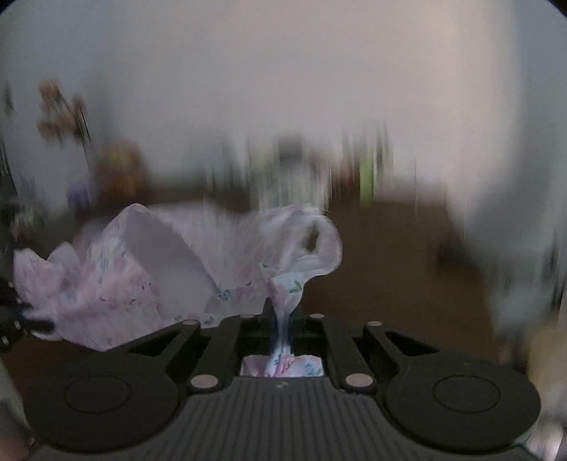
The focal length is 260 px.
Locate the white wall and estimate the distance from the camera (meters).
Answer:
(283, 70), 0.607 meters

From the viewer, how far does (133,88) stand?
77.1cm

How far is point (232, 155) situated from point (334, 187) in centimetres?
37.4

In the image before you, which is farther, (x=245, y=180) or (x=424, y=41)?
(x=245, y=180)

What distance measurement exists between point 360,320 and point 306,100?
58.7 cm

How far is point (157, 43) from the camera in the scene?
64.4 centimetres

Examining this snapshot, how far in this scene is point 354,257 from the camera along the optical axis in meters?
0.38

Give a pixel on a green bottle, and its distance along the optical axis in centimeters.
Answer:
[367, 181], 60.2 centimeters

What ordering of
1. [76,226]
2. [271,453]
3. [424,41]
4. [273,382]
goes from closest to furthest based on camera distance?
[271,453]
[273,382]
[424,41]
[76,226]

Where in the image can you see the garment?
(149,268)

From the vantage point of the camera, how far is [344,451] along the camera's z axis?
0.04m

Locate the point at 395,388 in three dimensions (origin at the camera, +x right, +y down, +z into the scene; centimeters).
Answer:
(2.6, 3.5, 5.2)

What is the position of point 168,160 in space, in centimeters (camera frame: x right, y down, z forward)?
(-44.0, -30.6, 90.6)

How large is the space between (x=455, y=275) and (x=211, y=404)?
1.233 feet

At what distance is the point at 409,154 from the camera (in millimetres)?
615

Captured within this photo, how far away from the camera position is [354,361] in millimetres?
63

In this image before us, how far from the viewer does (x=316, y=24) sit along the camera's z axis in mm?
503

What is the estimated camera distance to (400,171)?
0.61m

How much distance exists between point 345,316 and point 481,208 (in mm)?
607

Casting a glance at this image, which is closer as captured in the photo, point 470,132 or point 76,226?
point 470,132
